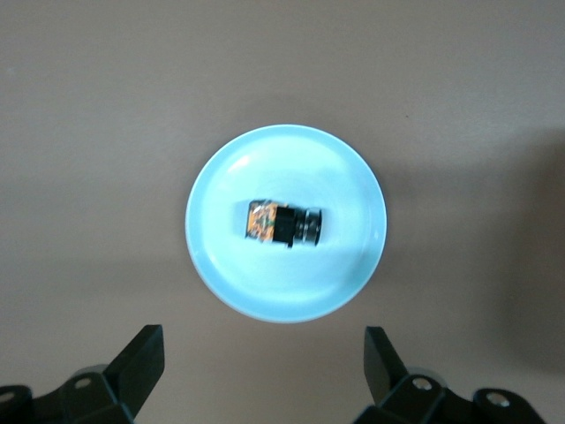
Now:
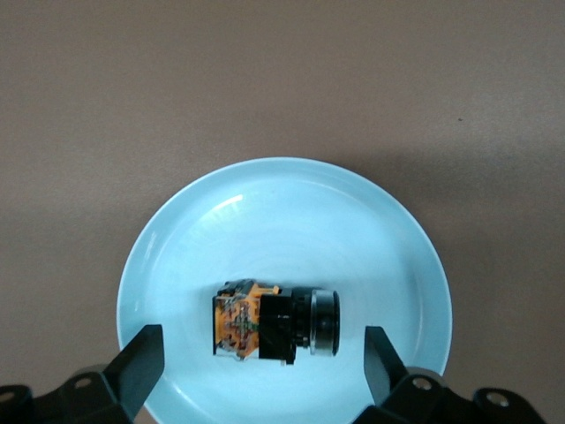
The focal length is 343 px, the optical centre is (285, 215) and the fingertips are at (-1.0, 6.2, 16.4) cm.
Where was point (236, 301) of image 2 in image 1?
[262, 208]
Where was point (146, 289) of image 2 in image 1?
[205, 199]
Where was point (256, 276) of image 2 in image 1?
[272, 198]
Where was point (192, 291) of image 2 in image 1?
[232, 202]
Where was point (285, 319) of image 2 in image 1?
[290, 221]
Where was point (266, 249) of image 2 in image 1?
[280, 182]
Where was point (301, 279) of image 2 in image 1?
[300, 202]
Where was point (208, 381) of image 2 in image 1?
[237, 257]
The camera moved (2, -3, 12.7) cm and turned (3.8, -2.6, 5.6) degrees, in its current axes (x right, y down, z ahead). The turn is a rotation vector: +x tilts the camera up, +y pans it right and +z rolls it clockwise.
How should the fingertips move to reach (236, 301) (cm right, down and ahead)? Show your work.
In image 1: (262, 208)
Lens distortion: small
Without the rotation = (262, 208) rotated by (-3.8, 2.6, -5.6) degrees = (278, 232)
Disparity in y = 232 - 301 = -69 px
Pixels from centre = 232 - 215 = 17 px
Depth = (focal length * move down - pixels from centre * move ahead) / disparity = (343 * (-3) - 17 * 12.7) / (-69) = (-1029 - 215.9) / (-69) = -1244.9 / (-69) = 18.0 cm
Right of the camera = (x - centre x) * depth / focal length = (236 - 285) * 18.0 / 343 = -2.6 cm
Down from the camera = (y - centre y) * depth / focal length = (301 - 215) * 18.0 / 343 = 4.5 cm
Offset = (right, down, depth) - fingertips = (-2.6, 4.5, 18.0) - (-1.0, 6.2, 16.4) = (-1.6, -1.7, 1.6) cm
Would the fingertips close on that exact spot? no
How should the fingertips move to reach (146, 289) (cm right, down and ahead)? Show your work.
In image 1: (205, 199)
Lens distortion: small
Without the rotation = (205, 199) rotated by (-3.8, 2.6, -5.6) degrees = (221, 229)
Disparity in x = 221 - 146 = 75 px
Pixels from centre = 221 - 285 = -64 px
Depth = (focal length * move right - pixels from centre * move ahead) / disparity = (343 * 2 - (-64) * 12.7) / 75 = (686 - (-812.8)) / 75 = 1498.8 / 75 = 20.0 cm
Right of the camera = (x - centre x) * depth / focal length = (146 - 285) * 20.0 / 343 = -8.1 cm
Down from the camera = (y - centre y) * depth / focal length = (289 - 215) * 20.0 / 343 = 4.3 cm
Offset = (right, down, depth) - fingertips = (-8.1, 4.3, 20.0) - (-1.0, 6.2, 16.4) = (-7.1, -1.9, 3.6) cm
Would the fingertips close on that exact spot? no
